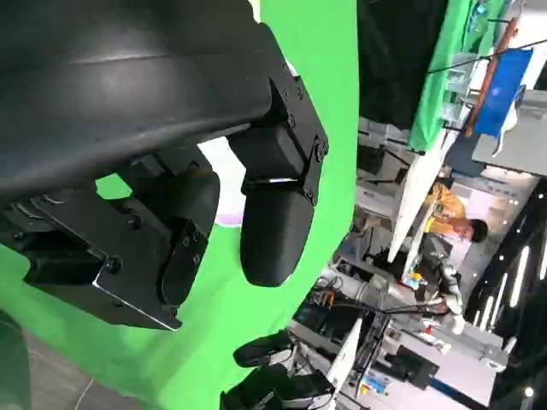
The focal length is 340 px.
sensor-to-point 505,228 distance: 486 cm
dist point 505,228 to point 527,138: 439 cm
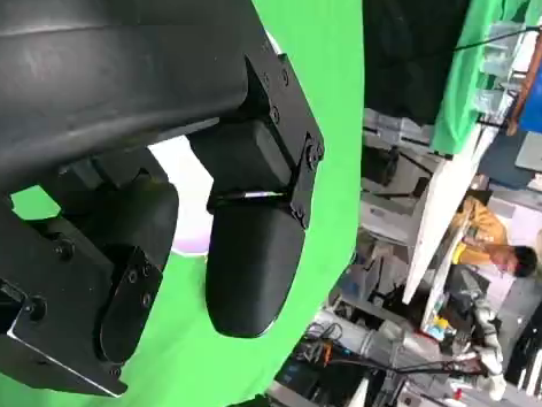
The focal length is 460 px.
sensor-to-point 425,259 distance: 147 cm
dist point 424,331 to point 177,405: 221 cm
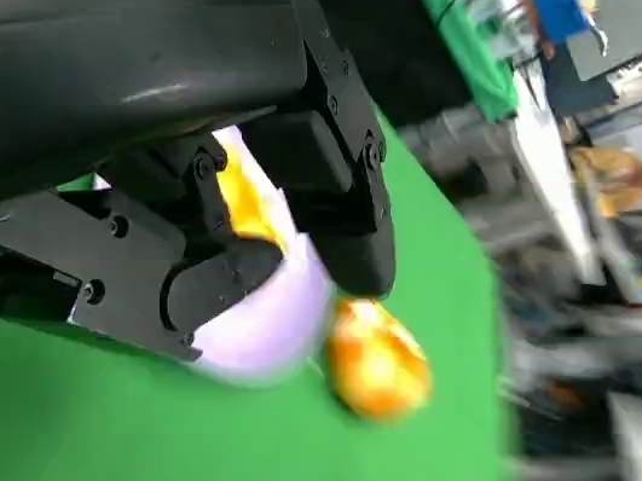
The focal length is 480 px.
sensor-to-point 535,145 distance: 116 cm
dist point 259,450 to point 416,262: 32 cm
